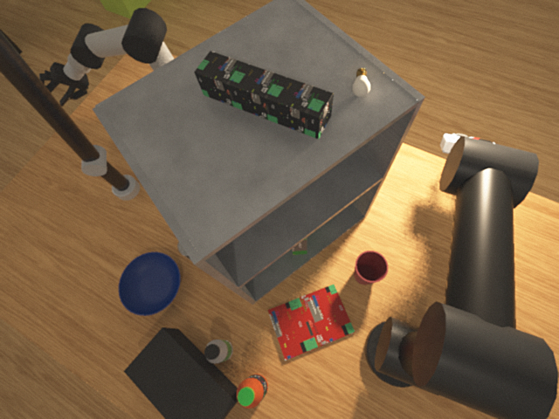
How much distance separates the camera from the bottle @ column 251, row 391? Roughly is fine.
61 centimeters
delta depth the bowl @ column 148, row 284 vs the box @ column 181, row 379? Roughly is fine.
18 centimeters
Between the bulb @ column 361, row 83 and pixel column 515, row 112, which is at greater depth?
pixel column 515, row 112
What's the camera depth reading for pixel column 474, row 148? Roughly is fine.
53 centimeters
Let me know whether pixel column 285, row 59 is farther from the camera than 80 centimeters.
nope
ok so pixel column 110, row 140 and pixel column 274, row 195, which one is further away from the camera in this shot
pixel column 110, row 140
Is pixel column 172, row 360 more than 52 centimeters from where the picture was taken?
yep
How much distance separates the camera from pixel column 322, row 313? Roughly is fine.
78 centimeters
